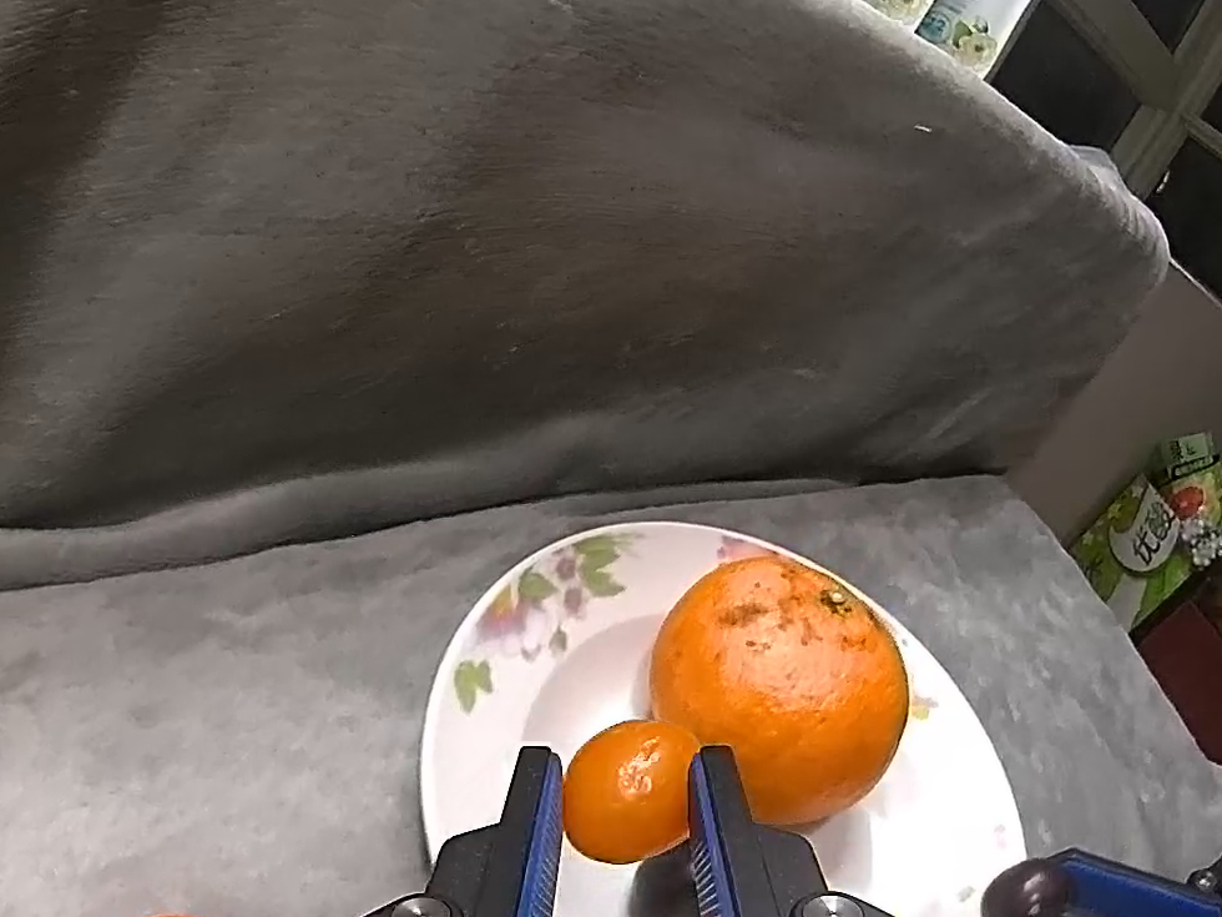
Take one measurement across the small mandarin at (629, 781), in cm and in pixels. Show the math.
Actual size ≈ 2.6 cm
Edge pixels: (620, 863), (637, 718)
Size in the image = sqrt((637 - 620)^2 + (863 - 718)^2) = 146 px
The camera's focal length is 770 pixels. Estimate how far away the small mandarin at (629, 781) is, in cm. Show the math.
Depth = focal length * actual size / size in the image = 770 * 2.6 / 146 = 13.7 cm
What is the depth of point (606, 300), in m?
0.214
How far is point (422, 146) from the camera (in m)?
0.144
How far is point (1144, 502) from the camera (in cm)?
64.6
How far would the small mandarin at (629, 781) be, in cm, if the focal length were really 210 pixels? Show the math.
Depth = focal length * actual size / size in the image = 210 * 2.6 / 146 = 3.7 cm
